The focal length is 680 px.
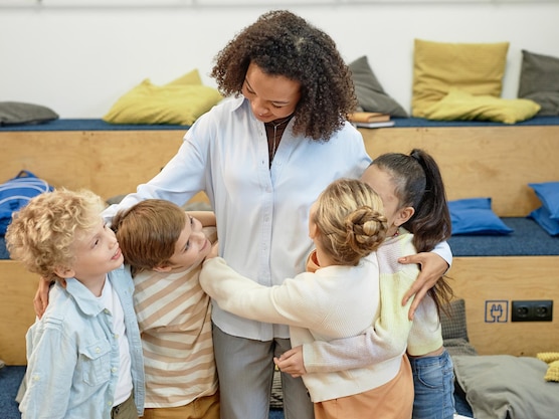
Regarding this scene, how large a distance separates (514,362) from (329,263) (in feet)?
4.22

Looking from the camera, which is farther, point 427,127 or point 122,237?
point 427,127

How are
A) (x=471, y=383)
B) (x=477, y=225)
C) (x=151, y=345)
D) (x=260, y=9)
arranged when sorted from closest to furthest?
(x=151, y=345)
(x=471, y=383)
(x=477, y=225)
(x=260, y=9)

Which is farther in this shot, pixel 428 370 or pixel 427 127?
pixel 427 127

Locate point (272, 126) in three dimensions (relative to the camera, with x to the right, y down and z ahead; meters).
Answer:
(-0.02, -0.19, 1.56)

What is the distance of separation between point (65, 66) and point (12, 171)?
0.84m

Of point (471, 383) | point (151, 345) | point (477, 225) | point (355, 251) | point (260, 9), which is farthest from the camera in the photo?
point (260, 9)

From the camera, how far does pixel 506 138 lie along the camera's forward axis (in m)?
3.18

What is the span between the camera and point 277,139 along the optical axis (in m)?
1.56

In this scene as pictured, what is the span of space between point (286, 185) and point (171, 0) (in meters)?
2.57

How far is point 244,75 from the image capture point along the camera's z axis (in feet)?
4.98

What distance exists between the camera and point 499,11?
148 inches

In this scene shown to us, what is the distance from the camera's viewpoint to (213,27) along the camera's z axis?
3.79 metres

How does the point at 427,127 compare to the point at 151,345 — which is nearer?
the point at 151,345

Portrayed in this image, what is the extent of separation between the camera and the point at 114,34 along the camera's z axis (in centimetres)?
380

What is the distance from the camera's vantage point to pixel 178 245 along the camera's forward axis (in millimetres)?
1566

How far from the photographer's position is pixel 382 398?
5.04ft

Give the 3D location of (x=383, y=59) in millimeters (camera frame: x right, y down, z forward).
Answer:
(588, -846, 3823)

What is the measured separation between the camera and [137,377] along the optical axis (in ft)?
5.31

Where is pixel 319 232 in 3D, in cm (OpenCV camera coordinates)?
(8, 5, 145)

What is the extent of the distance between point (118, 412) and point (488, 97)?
2.66m

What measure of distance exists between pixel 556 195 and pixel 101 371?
7.23 ft

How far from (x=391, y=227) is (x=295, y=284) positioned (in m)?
0.31
